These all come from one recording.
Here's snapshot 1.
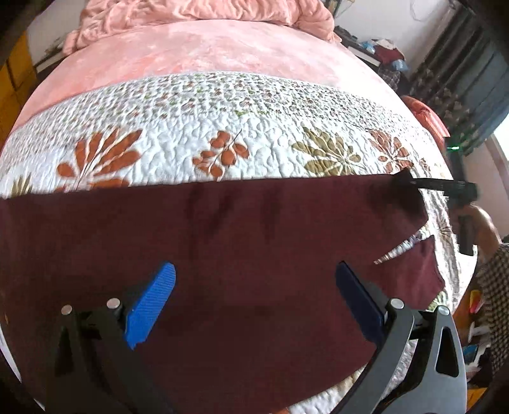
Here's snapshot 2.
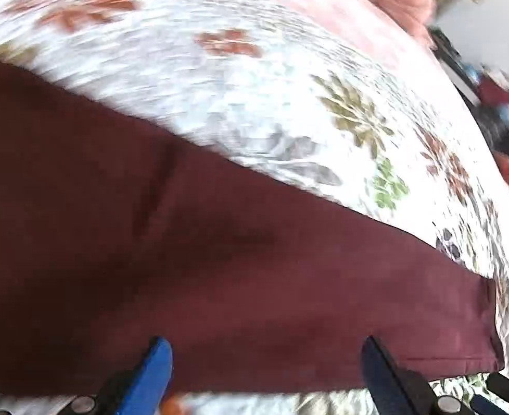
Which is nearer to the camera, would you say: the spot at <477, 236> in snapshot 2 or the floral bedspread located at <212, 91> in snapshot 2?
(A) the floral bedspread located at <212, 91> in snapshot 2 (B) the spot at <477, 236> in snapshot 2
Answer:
A
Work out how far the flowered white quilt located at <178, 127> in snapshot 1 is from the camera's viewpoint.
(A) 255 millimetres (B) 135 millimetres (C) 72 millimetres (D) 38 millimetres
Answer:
A
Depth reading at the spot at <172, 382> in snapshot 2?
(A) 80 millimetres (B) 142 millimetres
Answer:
B
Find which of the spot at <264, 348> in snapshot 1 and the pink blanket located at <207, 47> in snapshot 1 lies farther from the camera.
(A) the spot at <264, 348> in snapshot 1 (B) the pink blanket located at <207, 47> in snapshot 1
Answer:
B
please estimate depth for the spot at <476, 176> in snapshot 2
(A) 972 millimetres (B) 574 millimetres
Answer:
B
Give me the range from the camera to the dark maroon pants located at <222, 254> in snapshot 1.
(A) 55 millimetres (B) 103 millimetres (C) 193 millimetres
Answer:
C
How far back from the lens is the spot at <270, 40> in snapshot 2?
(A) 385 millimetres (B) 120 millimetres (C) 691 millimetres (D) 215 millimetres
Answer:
A
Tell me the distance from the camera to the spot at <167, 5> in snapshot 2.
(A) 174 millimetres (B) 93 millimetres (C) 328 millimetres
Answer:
C
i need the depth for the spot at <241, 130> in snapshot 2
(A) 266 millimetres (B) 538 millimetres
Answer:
A
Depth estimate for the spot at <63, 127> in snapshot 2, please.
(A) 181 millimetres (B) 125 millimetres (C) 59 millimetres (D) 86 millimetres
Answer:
A
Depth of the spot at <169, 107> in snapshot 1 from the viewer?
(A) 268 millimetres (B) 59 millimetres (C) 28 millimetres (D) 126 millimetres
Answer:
A
